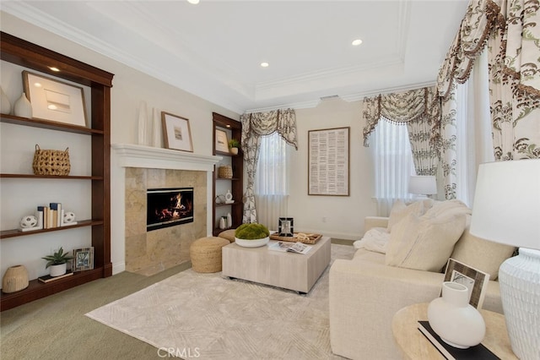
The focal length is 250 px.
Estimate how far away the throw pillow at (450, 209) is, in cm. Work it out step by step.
Opposite edges: (424, 214), (470, 211)
True size ~ 37.5 cm
Apparent size = sqrt((470 - 424)**2 + (214 - 211)**2) = 46 px
Depth = focal length * true size / apparent size = 250 * 37.5 / 46 = 203.8 cm
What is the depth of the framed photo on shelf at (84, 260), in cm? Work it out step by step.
Opposite edges: (83, 247), (83, 270)
True size ~ 25.4 cm
Apparent size = 270 - 247 = 23 px
Depth = focal length * true size / apparent size = 250 * 25.4 / 23 = 276.1 cm
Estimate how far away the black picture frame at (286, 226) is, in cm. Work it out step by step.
Opposite edges: (286, 217), (286, 236)
True size ~ 24.9 cm
Apparent size = 236 - 217 = 19 px
Depth = focal length * true size / apparent size = 250 * 24.9 / 19 = 327.6 cm
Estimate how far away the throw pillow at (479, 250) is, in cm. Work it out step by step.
Opposite edges: (464, 230), (510, 257)
True size ~ 27.5 cm
Apparent size = sqrt((510 - 464)**2 + (257 - 230)**2) = 53 px
Depth = focal length * true size / apparent size = 250 * 27.5 / 53 = 129.7 cm
